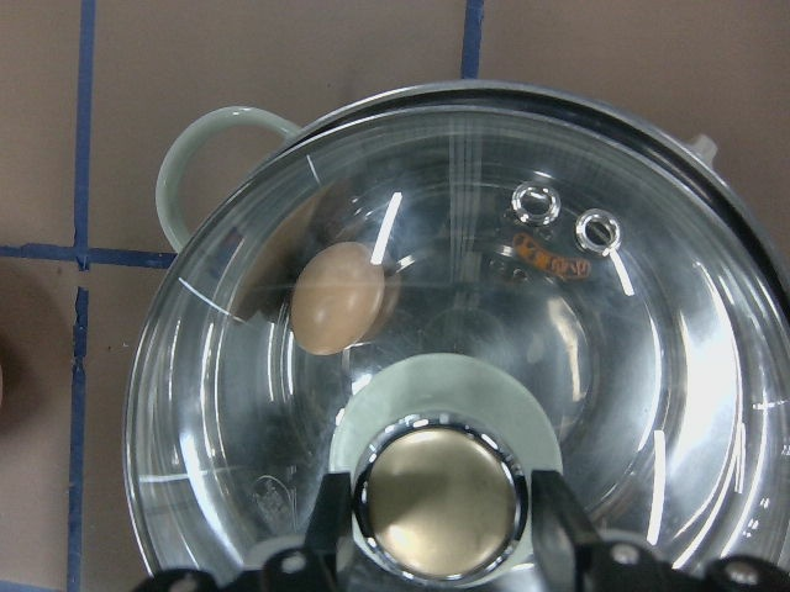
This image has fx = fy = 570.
Input: If the lid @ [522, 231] tows the egg @ [338, 290] behind it, which way is the pair heading in the image, left or right?
Output: right
Input: Would nudging the camera leftward bring the lid closer to the middle of the view?
Output: no
